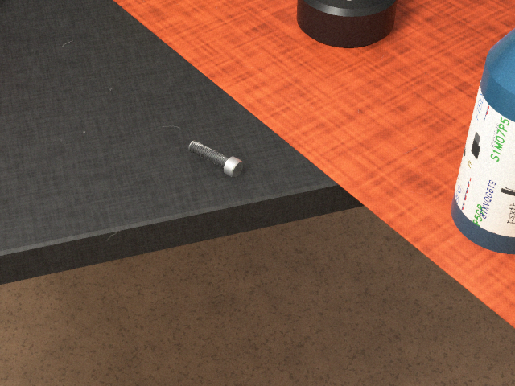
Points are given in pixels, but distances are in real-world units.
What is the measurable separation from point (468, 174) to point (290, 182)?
0.116 meters

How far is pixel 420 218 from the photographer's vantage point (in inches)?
20.55

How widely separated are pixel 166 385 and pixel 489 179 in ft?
3.106

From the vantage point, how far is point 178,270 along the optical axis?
149.2 centimetres

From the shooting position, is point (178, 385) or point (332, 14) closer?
point (332, 14)

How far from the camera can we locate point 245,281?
1476 mm

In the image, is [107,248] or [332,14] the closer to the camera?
[107,248]

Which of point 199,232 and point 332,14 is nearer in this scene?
point 199,232

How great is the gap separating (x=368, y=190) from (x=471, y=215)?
71mm

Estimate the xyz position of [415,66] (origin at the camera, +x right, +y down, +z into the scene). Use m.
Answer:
(0.119, -0.096, 0.635)

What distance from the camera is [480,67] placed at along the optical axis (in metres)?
0.635

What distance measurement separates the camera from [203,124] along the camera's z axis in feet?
1.923

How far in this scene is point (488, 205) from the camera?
1.584ft

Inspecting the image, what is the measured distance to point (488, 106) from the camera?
0.450 m

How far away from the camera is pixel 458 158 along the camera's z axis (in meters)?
0.561

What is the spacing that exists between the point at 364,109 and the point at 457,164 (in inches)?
3.15

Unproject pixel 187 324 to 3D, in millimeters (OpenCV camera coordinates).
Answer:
(-118, 220, 1408)
